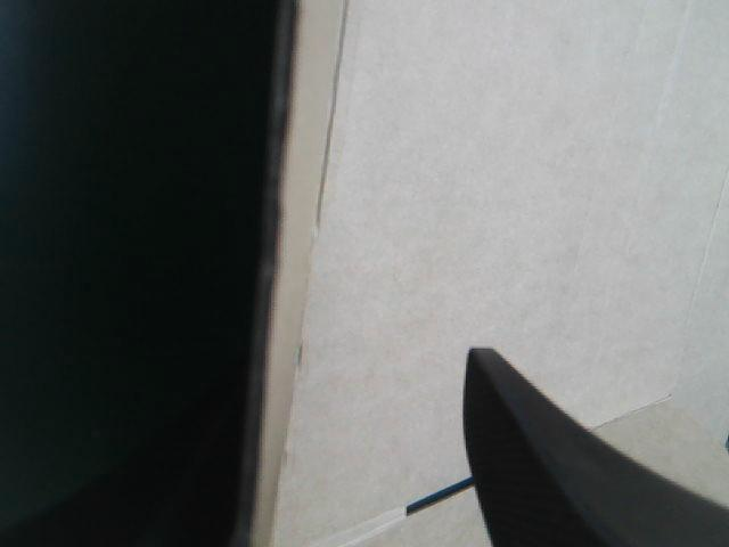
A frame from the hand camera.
**Question:** Find which of the spot at pixel (211,414) and the spot at pixel (662,487) lies farther from the camera.
Options: the spot at pixel (211,414) | the spot at pixel (662,487)
**Answer:** the spot at pixel (211,414)

**Question:** If I'm looking through this camera, how far away is the spot at pixel (525,468)?
Options: 8.3 centimetres | 17.5 centimetres
**Answer:** 8.3 centimetres

**Question:** If I'm looking through this camera, how far away is the spot at pixel (530,496)?
Options: 14.6 centimetres | 2.5 centimetres | 8.1 centimetres | 4.5 centimetres
**Answer:** 8.1 centimetres

**Question:** Estimate the distance that separates the spot at pixel (591,489) and the spot at pixel (530,496).
Options: 1.4 centimetres | 2.8 centimetres
**Answer:** 1.4 centimetres

**Question:** Depth reading at the spot at pixel (689,520)?
Options: 6.1 centimetres | 3.4 centimetres | 11.1 centimetres
**Answer:** 6.1 centimetres

**Question:** So how far away from us is the spot at pixel (672,497) in this picture?
Options: 6.7 centimetres | 11.6 centimetres | 20.0 centimetres | 34.5 centimetres
**Answer:** 6.7 centimetres

**Question:** distance from camera to the spot at pixel (591,489)?
Options: 21.1 centimetres | 3.9 centimetres | 12.1 centimetres | 6.9 centimetres
**Answer:** 6.9 centimetres

